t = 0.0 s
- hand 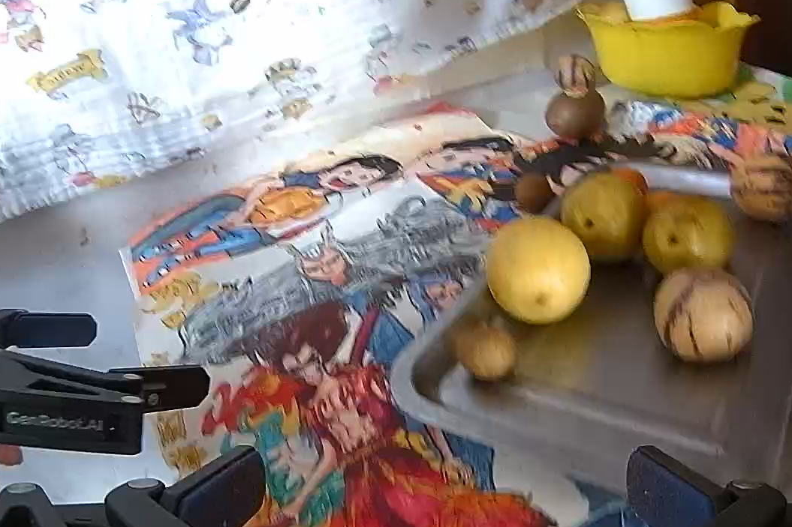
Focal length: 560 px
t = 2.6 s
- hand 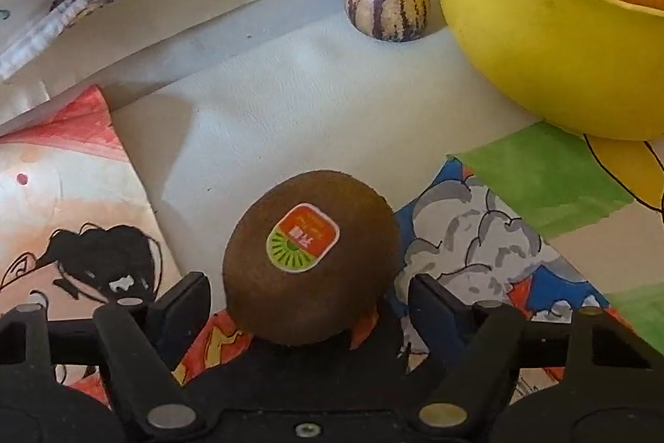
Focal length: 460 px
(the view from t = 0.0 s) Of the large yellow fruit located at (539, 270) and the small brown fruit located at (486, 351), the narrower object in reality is the small brown fruit.
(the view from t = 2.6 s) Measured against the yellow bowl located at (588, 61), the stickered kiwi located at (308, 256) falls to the left in the image.
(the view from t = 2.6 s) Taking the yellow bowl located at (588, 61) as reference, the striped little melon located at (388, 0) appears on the left side in the photo.
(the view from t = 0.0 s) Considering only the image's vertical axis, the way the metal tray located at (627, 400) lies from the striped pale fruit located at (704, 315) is down.
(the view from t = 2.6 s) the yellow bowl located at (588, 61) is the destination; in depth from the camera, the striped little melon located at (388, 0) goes closer
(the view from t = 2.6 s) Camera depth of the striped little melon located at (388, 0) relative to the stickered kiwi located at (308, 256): farther.
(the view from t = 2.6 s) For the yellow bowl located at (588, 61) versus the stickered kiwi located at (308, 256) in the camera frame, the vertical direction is up.
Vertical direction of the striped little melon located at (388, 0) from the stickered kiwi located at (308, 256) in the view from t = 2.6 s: up
